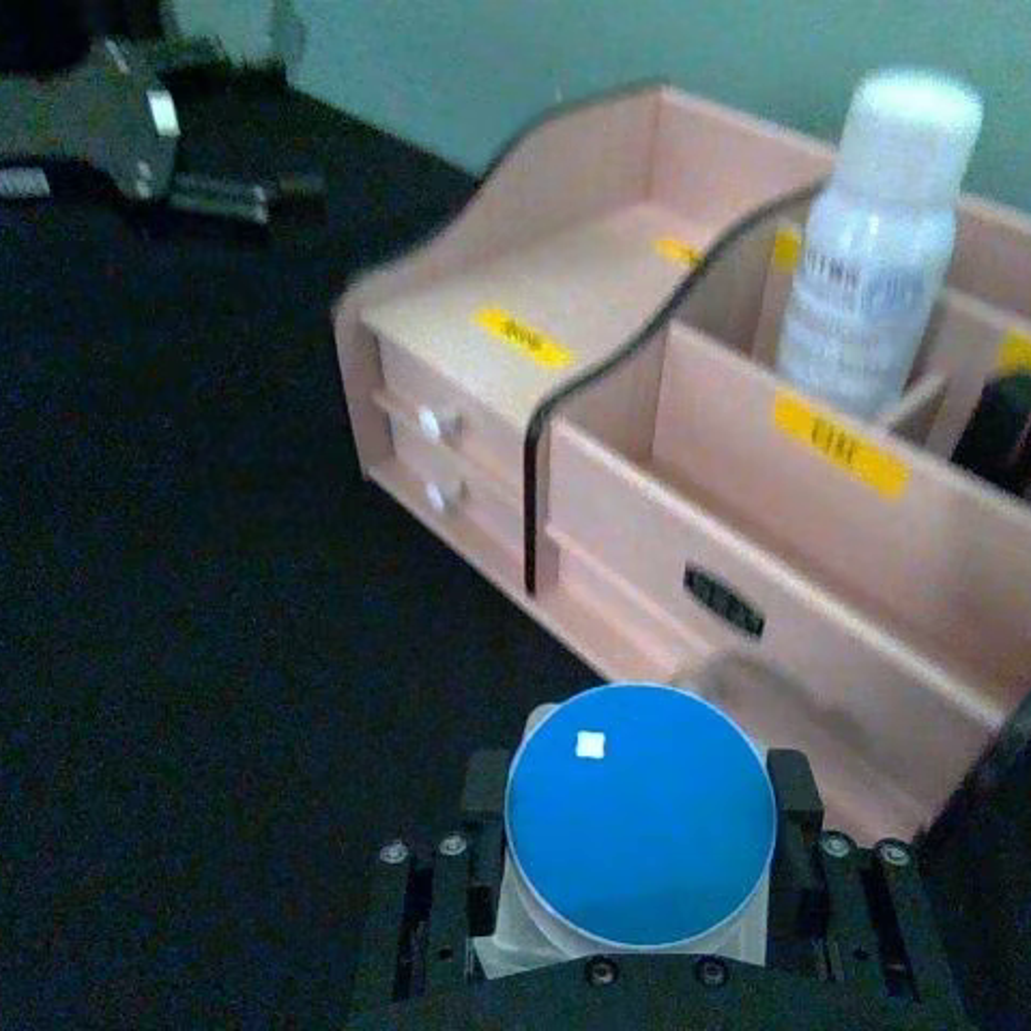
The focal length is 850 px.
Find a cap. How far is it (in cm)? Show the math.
Pixel: (911, 129)
Edges: (895, 201), (924, 71)
Size in pixels = √((924 - 895)² + (201 - 71)²) = 133 px
Actual size ≈ 3.6 cm
Distance = focal length · actual size / size in pixels = 850 · 3.6 / 133 = 23.0 cm
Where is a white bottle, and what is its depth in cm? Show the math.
Pixel: (883, 224)
Edges: (822, 396), (937, 74)
Size in pixels = √((937 - 822)² + (396 - 74)²) = 342 px
Actual size ≈ 9.5 cm
Distance = focal length · actual size / size in pixels = 850 · 9.5 / 342 = 23.6 cm
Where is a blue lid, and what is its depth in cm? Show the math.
Pixel: (658, 860)
Edges: (507, 815), (774, 815)
Size in pixels = 774 - 507 = 267 px
Actual size ≈ 4.6 cm
Distance = focal length · actual size / size in pixels = 850 · 4.6 / 267 = 14.6 cm
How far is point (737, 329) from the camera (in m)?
0.34
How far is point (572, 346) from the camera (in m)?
0.33
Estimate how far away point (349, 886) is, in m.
0.26
